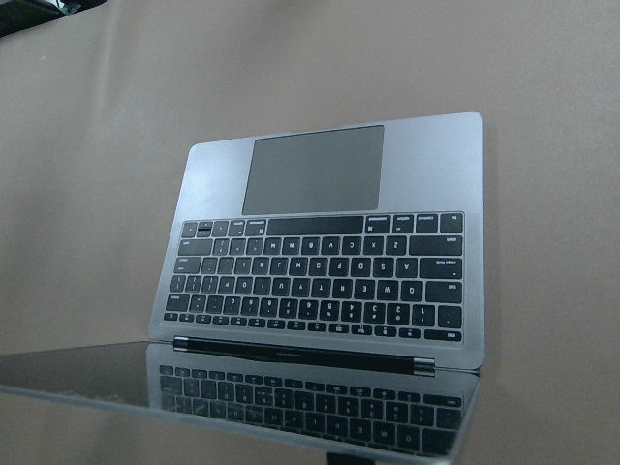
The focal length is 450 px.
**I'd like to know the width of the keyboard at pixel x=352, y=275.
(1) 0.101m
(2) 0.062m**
(1)

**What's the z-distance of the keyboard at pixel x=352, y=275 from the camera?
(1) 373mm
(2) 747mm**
(1)

